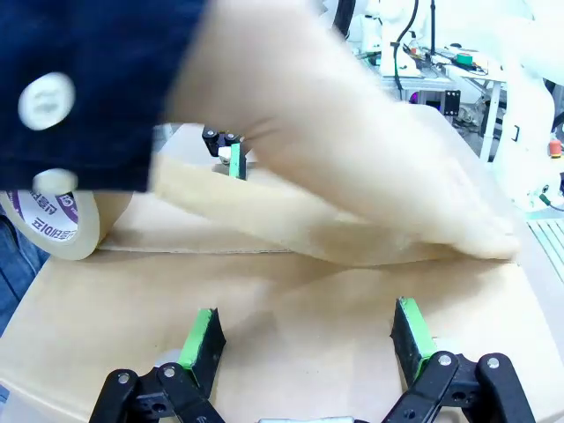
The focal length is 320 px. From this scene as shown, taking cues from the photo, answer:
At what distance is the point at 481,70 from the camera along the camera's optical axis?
4.395 feet

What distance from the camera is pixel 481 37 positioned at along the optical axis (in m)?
2.213

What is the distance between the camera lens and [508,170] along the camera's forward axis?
54.7 centimetres

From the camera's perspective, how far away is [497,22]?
1.504ft

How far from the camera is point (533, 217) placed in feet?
1.719

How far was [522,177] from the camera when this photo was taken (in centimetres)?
52.3

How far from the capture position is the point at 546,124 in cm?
45.2

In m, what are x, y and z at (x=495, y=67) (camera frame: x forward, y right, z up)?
(1.384, 1.211, 0.843)

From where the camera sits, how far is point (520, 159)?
0.513 metres

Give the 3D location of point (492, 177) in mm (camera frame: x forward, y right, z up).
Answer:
(424, 329, 61)

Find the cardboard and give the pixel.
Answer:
[106, 309]

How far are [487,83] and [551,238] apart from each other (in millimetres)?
1820

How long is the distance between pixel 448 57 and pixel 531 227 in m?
1.458

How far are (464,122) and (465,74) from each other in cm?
149.2
